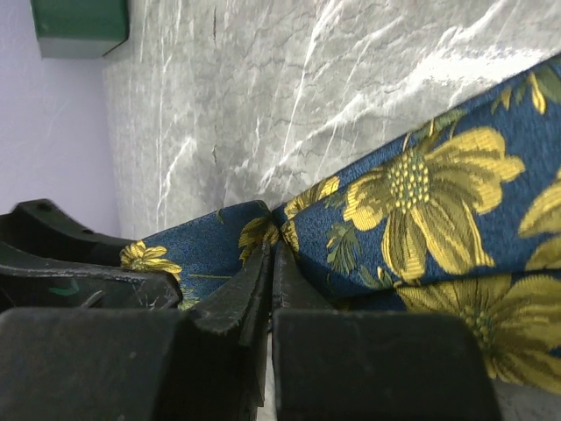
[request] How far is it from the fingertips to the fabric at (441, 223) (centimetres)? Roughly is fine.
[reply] I'd put it at 8 centimetres.
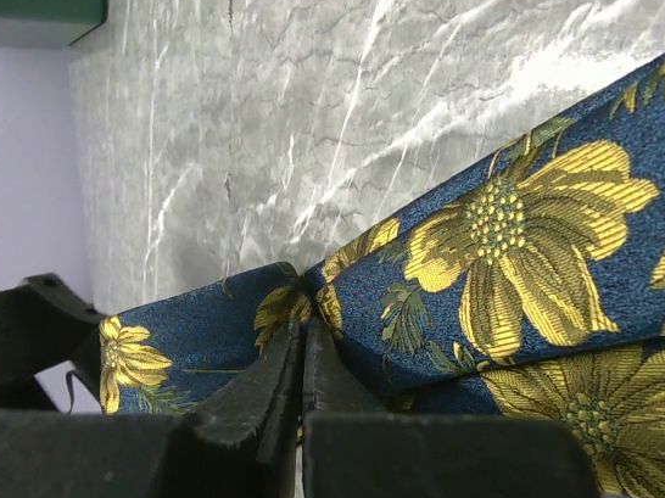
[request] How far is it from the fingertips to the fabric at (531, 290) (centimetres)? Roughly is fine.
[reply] I'd put it at 8 centimetres.
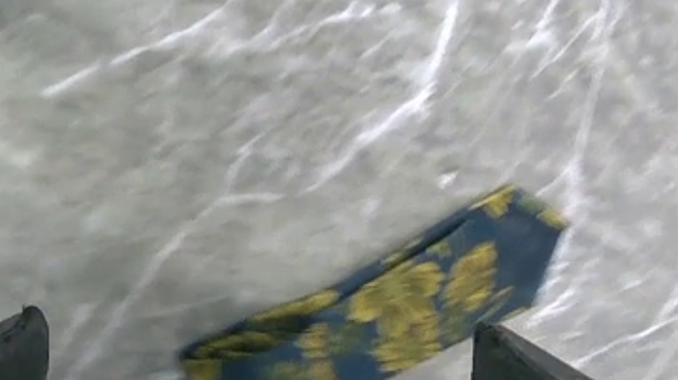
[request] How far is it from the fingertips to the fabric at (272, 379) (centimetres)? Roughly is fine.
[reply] I'd put it at 11 centimetres.
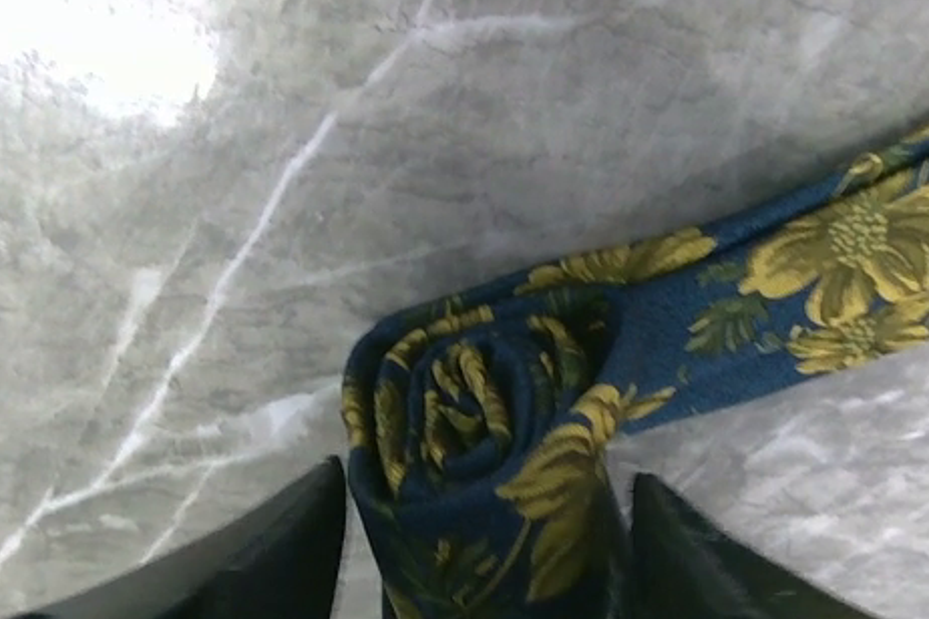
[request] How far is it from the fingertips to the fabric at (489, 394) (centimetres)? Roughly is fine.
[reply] I'd put it at 2 centimetres.
